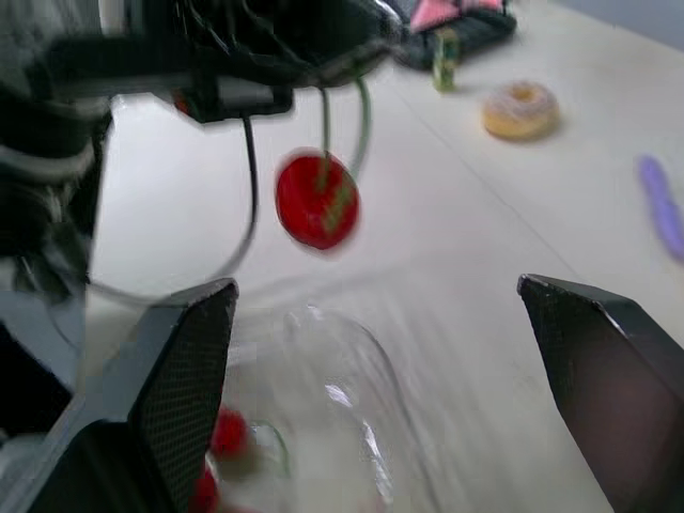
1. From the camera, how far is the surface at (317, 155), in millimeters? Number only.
133
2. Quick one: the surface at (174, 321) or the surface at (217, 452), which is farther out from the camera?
surface at (217, 452)
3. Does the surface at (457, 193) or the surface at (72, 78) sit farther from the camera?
surface at (457, 193)
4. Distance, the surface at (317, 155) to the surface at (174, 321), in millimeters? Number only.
78
